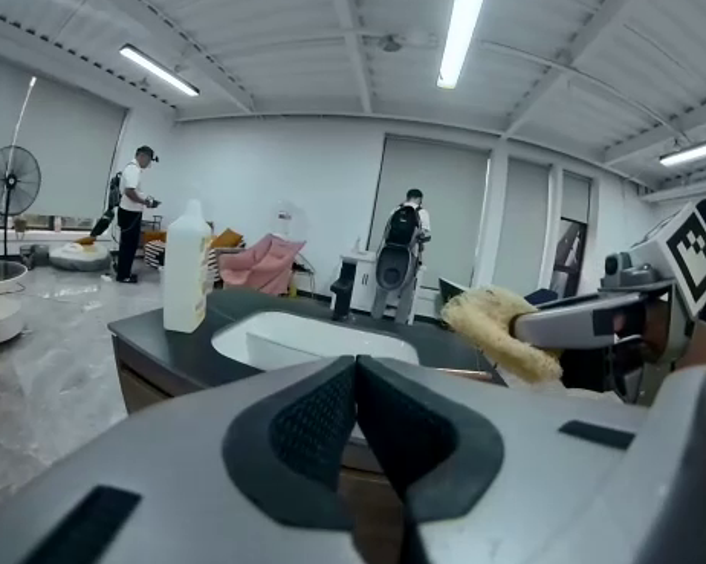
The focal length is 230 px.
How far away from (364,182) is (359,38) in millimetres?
1834

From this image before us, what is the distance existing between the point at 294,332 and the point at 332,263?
261.0 cm

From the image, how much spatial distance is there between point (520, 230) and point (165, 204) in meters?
6.229

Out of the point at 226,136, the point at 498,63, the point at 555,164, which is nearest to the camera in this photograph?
the point at 498,63

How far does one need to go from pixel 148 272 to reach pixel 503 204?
521.3cm

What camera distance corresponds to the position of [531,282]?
2.947m

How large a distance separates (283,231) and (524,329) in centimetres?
339.5

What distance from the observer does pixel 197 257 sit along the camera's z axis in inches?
16.02

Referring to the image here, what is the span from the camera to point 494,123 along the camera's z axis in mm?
2429

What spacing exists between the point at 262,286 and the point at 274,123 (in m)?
2.817

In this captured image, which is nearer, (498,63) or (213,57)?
(498,63)

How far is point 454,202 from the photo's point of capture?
2.991m

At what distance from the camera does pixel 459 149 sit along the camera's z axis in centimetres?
286.7

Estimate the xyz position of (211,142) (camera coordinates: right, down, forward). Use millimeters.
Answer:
(-2600, -2448, 3297)

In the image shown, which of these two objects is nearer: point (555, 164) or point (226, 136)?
point (555, 164)

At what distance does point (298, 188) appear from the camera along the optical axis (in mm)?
3181

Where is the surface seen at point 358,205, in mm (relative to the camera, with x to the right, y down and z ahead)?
(78, -1074, 3111)

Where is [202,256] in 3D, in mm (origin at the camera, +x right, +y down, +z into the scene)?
(-314, -46, 428)

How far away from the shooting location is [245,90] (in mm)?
2597

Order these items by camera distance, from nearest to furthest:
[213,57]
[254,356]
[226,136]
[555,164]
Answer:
[254,356] → [213,57] → [555,164] → [226,136]

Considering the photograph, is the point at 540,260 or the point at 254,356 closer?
the point at 254,356

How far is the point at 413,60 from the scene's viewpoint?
1690mm

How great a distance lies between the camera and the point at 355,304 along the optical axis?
2826 millimetres
